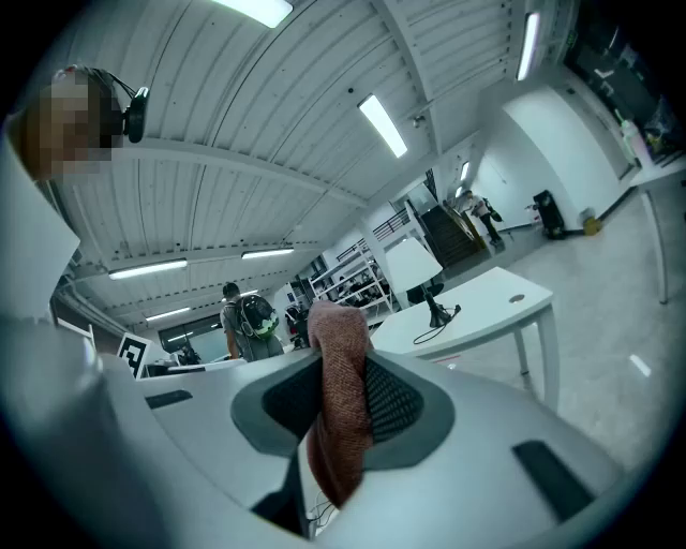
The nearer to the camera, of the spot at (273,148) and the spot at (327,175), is the spot at (273,148).
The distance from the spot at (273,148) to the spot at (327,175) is 1.07 metres.
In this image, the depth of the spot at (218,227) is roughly 2.24 metres.
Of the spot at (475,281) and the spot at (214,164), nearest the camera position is the spot at (475,281).
